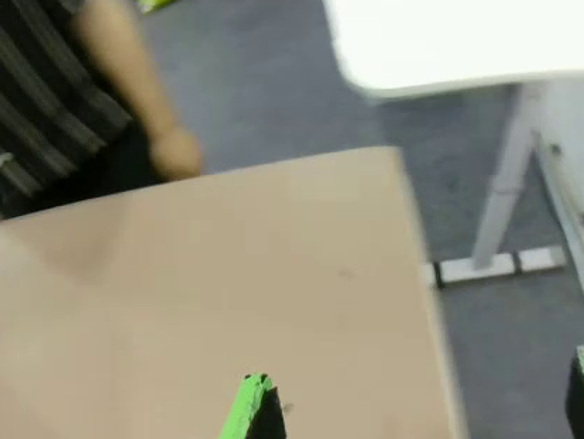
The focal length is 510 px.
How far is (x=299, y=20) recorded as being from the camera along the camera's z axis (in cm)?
226.5

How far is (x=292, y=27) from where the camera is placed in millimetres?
2246

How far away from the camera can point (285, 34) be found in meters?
2.221

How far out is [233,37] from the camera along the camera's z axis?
227.3 cm

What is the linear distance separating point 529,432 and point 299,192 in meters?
1.017

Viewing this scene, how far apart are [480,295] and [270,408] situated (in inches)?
53.98

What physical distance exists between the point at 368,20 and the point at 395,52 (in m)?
0.079

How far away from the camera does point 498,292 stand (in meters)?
1.366

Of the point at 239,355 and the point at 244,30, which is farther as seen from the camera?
the point at 244,30

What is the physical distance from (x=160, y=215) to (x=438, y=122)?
1426mm

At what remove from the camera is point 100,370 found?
0.474m

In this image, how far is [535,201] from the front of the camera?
1.524m

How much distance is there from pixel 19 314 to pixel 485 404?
1.124 meters

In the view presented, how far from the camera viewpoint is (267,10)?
2365mm

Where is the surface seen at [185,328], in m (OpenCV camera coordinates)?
(-0.104, 0.104, 0.484)

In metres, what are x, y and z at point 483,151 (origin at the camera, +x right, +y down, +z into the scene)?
(0.650, -0.240, 1.672)

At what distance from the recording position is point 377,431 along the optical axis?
0.398m

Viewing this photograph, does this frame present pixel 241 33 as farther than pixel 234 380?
Yes

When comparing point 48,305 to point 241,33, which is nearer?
point 48,305

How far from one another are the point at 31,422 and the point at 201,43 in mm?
2115

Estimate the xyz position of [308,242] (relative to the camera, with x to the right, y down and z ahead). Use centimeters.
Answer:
(1.6, 2.2, 51.4)
